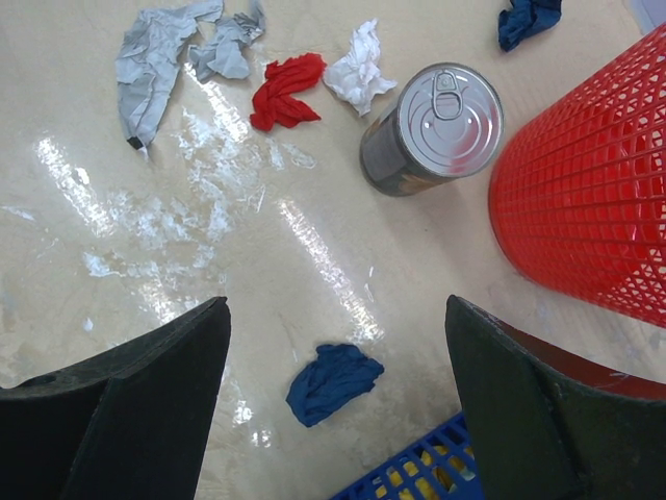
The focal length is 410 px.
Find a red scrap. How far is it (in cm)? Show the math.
Position in the image: (302, 72)
Opposite edges: (284, 125), (291, 59)
Span in pixels = √((291 − 284)² + (125 − 59)²) = 66 px
Actual span ≈ 5.6 cm
Distance = focal length × actual span ÷ span in pixels = 410 × 5.6 ÷ 66 = 34.8 cm
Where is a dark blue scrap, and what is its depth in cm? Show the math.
Position in the image: (343, 374)
Opposite edges: (304, 424), (358, 349)
Span in pixels = √((358 − 304)² + (424 − 349)²) = 92 px
Actual span ≈ 7.5 cm
Distance = focal length × actual span ÷ span in pixels = 410 × 7.5 ÷ 92 = 33.4 cm
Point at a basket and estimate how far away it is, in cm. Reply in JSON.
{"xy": [435, 469], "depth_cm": 32.7}
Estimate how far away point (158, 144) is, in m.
0.33
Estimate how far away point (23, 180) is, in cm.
31.5
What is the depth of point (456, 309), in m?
0.14
